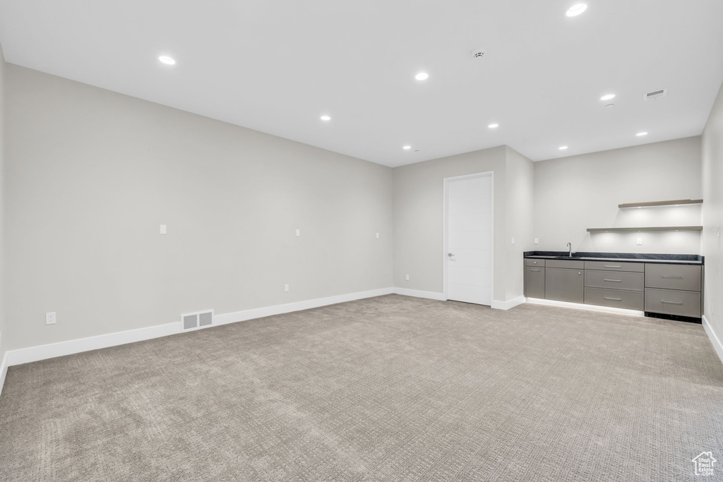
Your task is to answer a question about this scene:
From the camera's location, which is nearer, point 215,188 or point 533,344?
point 533,344

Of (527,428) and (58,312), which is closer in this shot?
(527,428)

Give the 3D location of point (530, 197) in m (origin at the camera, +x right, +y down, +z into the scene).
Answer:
(3.37, -0.87, 6.46)

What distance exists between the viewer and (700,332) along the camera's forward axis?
4.16 metres

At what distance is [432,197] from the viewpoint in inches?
261

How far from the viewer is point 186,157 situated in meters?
4.20

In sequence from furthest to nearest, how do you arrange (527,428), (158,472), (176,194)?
(176,194)
(527,428)
(158,472)

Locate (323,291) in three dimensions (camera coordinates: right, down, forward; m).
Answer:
(-0.69, 0.93, 5.93)

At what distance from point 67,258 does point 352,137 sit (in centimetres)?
395

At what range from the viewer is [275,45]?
9.05 feet

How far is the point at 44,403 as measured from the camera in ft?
7.78

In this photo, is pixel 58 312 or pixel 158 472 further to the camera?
pixel 58 312

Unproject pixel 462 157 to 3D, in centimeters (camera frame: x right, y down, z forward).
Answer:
(191, -159, 615)

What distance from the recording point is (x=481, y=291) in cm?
598

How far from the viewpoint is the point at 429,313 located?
17.3 ft

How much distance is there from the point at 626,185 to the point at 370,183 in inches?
181

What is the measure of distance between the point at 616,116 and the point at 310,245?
188 inches

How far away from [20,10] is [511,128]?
5228 mm

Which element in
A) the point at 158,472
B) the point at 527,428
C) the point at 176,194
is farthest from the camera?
the point at 176,194

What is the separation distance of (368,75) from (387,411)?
3.03 meters

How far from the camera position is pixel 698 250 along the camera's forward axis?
5113 millimetres

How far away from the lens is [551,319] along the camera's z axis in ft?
16.0

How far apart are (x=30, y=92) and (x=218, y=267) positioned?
2.58 meters
